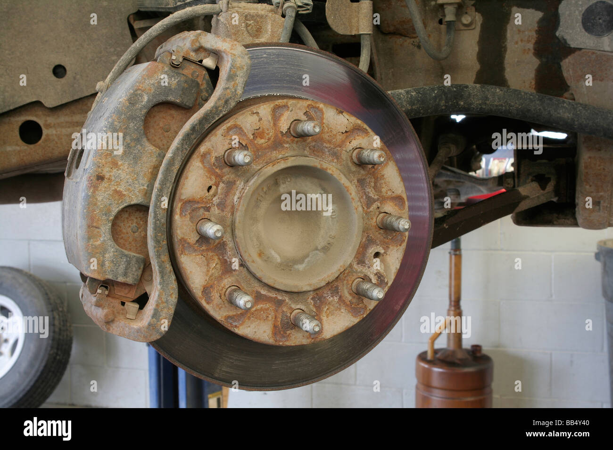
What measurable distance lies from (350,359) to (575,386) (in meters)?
1.74

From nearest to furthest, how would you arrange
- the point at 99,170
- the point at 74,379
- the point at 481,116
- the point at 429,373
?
the point at 99,170, the point at 481,116, the point at 429,373, the point at 74,379

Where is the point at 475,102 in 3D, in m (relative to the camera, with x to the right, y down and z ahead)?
(0.25, -0.18, 0.80)

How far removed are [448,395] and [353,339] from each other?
1.27m

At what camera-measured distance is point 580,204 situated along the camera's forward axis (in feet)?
3.32

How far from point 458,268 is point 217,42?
1.54 metres

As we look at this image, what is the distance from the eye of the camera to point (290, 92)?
64cm

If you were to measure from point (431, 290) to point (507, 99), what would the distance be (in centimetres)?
141

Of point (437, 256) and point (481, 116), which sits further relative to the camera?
point (437, 256)

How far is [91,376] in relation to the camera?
2.52 m

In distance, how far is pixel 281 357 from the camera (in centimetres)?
68

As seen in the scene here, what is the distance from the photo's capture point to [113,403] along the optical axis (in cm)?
250

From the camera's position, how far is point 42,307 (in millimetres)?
2189

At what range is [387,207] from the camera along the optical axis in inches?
24.5

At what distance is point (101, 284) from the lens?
57cm

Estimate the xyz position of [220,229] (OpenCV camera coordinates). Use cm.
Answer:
(-8, 0, 52)

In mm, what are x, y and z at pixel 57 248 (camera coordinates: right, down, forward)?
(-1128, 106, 2471)

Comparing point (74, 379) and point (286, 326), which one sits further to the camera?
point (74, 379)

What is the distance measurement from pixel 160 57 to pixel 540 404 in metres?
2.04

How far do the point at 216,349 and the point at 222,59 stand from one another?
0.34m

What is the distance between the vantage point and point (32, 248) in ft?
8.21

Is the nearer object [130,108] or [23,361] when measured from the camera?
[130,108]

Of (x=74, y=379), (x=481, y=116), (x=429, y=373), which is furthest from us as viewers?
(x=74, y=379)
